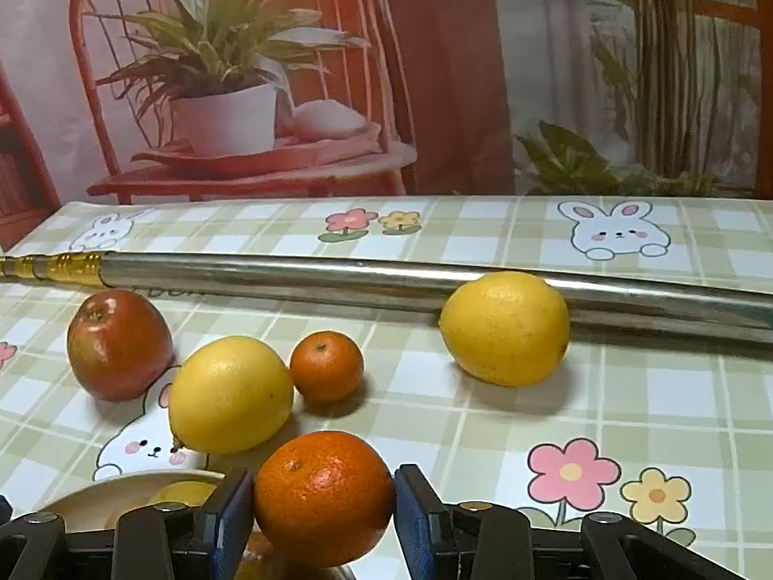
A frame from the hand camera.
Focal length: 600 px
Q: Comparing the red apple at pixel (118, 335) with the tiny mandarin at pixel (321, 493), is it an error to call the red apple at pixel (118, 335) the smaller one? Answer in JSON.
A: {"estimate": "yes"}
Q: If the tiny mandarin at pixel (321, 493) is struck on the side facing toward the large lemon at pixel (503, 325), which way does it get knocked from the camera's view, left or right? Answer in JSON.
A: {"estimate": "left"}
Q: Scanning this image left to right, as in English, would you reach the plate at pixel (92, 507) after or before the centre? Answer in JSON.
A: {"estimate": "before"}
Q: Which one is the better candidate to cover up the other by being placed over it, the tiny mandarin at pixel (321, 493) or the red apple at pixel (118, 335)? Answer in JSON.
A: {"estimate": "the red apple"}
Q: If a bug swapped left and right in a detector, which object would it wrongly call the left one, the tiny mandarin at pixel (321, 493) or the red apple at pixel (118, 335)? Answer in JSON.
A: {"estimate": "the tiny mandarin"}
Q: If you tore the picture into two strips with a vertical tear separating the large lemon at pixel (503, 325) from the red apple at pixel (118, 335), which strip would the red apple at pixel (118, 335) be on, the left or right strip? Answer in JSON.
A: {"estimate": "left"}
